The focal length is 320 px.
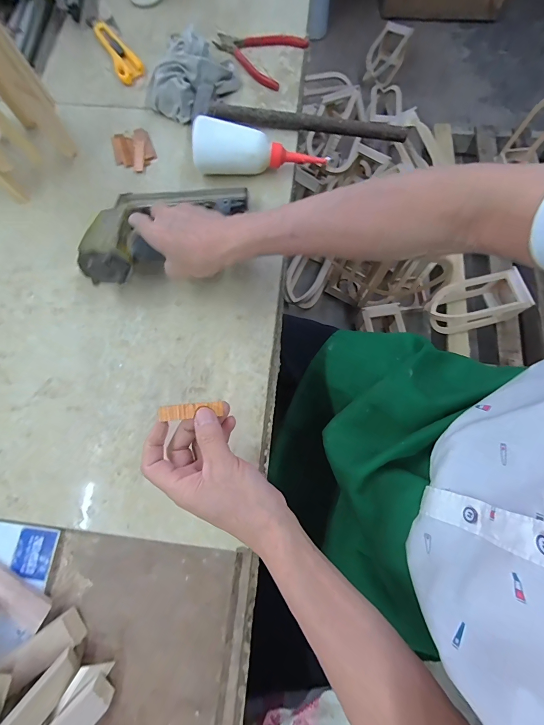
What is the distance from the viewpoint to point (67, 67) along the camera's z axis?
533 millimetres

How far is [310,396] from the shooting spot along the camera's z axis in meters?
0.540

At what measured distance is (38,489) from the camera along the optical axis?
0.356 m

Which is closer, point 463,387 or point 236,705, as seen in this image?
point 236,705

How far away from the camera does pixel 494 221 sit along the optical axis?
235 millimetres

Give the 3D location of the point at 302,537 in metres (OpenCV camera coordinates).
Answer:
(0.025, 0.143, 0.263)

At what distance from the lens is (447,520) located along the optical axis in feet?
0.897

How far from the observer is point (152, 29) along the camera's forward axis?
55.2cm

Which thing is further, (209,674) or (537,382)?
(209,674)

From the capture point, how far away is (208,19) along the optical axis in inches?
21.69

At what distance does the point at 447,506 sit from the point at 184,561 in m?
0.266

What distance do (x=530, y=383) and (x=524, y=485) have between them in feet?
0.316

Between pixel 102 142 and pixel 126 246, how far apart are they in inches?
9.91

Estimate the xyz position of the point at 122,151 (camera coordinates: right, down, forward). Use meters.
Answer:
(-0.226, -0.320, 0.487)

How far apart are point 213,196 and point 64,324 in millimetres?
254

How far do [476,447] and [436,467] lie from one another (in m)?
0.044

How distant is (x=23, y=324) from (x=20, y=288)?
5.3 centimetres

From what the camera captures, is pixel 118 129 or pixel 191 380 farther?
pixel 118 129

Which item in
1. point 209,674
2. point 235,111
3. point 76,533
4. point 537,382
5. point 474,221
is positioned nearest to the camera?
point 474,221

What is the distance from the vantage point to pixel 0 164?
421mm

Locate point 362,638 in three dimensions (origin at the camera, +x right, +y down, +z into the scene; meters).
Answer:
(0.069, 0.210, 0.245)

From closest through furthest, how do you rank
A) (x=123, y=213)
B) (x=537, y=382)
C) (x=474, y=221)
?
(x=474, y=221)
(x=537, y=382)
(x=123, y=213)

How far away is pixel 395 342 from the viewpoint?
1.665 feet
